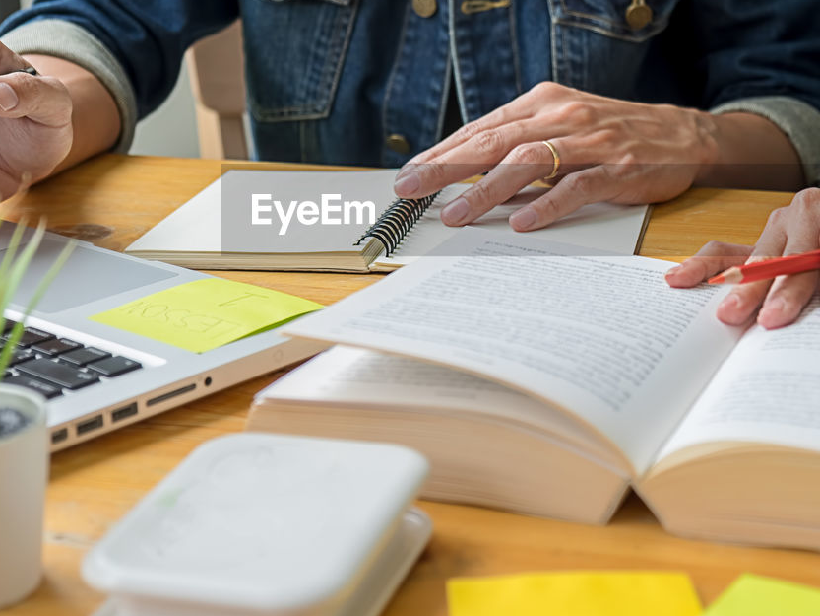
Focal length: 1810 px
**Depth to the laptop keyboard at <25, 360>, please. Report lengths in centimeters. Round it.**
Looks like 82 centimeters.

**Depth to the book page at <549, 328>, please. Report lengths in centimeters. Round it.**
Looks like 78 centimeters.

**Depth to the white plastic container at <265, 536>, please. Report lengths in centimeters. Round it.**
Looks like 65 centimeters.

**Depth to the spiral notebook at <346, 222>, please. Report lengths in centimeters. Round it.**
Looks like 106 centimeters.

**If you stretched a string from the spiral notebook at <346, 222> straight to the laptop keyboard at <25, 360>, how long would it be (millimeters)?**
Somewhere around 277 millimeters.

